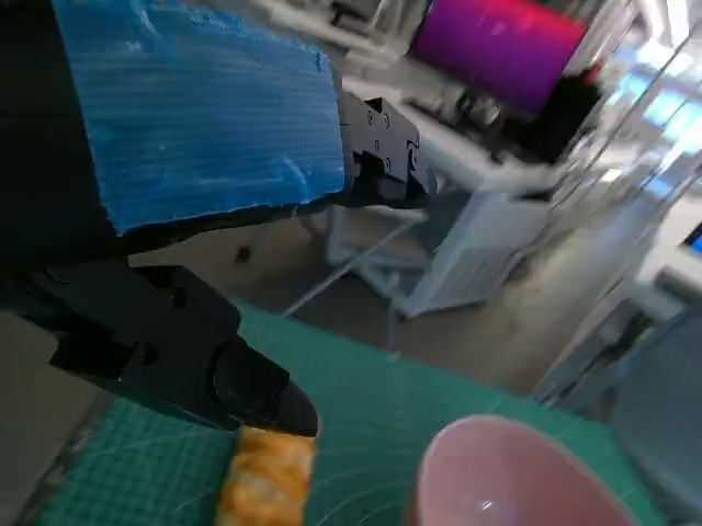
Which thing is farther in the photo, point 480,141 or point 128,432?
point 480,141

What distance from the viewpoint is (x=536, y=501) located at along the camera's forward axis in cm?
35.1

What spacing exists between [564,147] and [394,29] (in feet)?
6.332

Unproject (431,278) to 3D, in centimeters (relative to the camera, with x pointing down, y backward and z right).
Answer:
(4.3, -142.8, 27.2)

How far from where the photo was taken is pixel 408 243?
1418 mm

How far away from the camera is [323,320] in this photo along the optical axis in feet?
4.459

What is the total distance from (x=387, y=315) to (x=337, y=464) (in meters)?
1.147

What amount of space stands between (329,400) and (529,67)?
124.4 cm

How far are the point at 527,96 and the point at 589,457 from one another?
1.118 meters

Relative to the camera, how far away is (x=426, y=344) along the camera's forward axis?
143.5 centimetres

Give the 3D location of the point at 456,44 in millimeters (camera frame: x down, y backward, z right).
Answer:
(-692, -1333, 335)

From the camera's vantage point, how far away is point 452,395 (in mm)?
499

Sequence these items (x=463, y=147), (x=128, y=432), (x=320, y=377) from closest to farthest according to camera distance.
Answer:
(x=128, y=432) → (x=320, y=377) → (x=463, y=147)

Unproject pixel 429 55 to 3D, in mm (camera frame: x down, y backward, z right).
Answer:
(-682, -1386, 259)

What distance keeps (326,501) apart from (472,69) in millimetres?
1342

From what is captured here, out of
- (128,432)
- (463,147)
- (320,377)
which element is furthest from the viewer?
(463,147)

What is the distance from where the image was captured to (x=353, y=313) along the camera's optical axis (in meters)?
1.445

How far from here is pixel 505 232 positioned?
1.452 metres

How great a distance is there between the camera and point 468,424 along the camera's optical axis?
0.335 m

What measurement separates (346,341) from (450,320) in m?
1.165

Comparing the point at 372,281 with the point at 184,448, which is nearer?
the point at 184,448

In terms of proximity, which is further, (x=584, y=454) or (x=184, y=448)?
(x=584, y=454)

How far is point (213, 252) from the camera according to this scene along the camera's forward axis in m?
1.473
